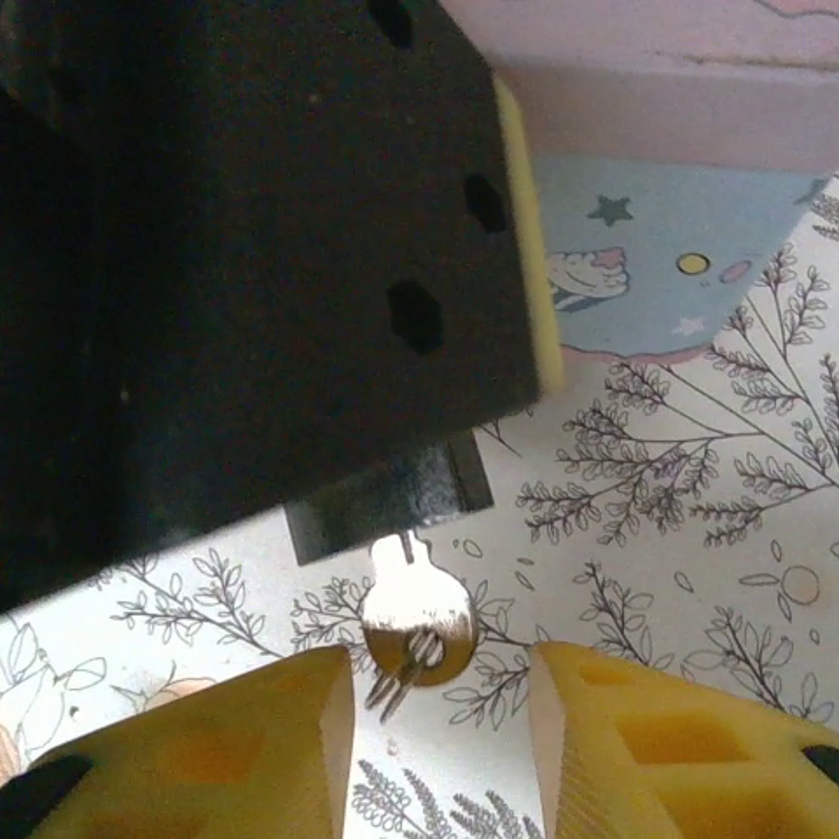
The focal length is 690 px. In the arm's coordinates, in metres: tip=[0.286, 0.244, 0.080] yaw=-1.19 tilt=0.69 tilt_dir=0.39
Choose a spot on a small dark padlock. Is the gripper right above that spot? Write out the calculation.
Small dark padlock: at (388, 502)
Going straight down, the gripper lands at: (439, 645)
Offset right in the image ~ -0.007 m
Offset up in the image ~ 0.022 m
Image right, in the arm's axes = (cos(yaw), sin(yaw)) = (cos(-1.19), sin(-1.19)) = (0.372, -0.928)
Image up, in the arm's axes = (-sin(yaw), cos(yaw)) = (0.928, 0.372)
Move = offset right * image right + offset up * image up = -0.007 * (0.372, -0.928) + 0.022 * (0.928, 0.372) = (0.018, 0.015) m
Target = tip + move = (0.286, 0.244) + (0.018, 0.015) = (0.304, 0.259) m
Length of the move = sqrt(0.018**2 + 0.015**2) = 0.023 m
Lined up (within 0.02 m)? 0.023 >= 0.02, so no
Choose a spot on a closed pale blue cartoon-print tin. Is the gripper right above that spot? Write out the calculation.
Closed pale blue cartoon-print tin: at (656, 228)
Going straight down, the gripper lands at: (439, 645)
Offset right in the image ~ 0.033 m
Offset up in the image ~ 0.064 m
Image right, in the arm's axes = (cos(yaw), sin(yaw)) = (cos(-1.19), sin(-1.19)) = (0.372, -0.928)
Image up, in the arm's axes = (-sin(yaw), cos(yaw)) = (0.928, 0.372)
Move = offset right * image right + offset up * image up = 0.033 * (0.372, -0.928) + 0.064 * (0.928, 0.372) = (0.072, -0.007) m
Target = tip + move = (0.286, 0.244) + (0.072, -0.007) = (0.358, 0.237) m
Length of the move = sqrt(0.072**2 + (-0.007)**2) = 0.072 m
Lined up (within 0.02 m)? 0.072 >= 0.02, so no
